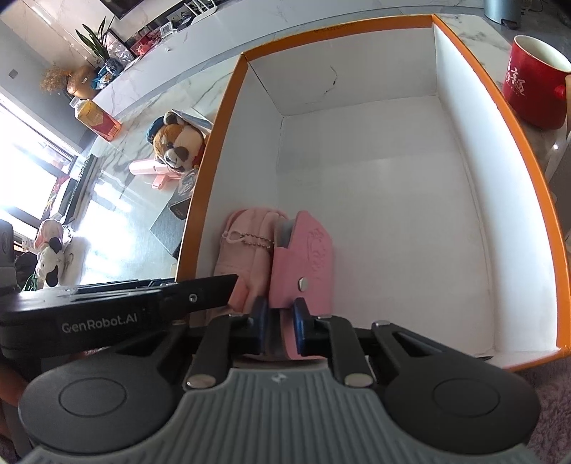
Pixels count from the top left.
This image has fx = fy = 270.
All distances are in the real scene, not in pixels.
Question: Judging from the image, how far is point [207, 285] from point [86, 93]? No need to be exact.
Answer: roughly 2675 mm

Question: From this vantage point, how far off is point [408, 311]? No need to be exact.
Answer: Point [408, 311] sits about 192 mm away.

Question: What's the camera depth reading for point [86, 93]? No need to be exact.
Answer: The depth is 1660 mm.

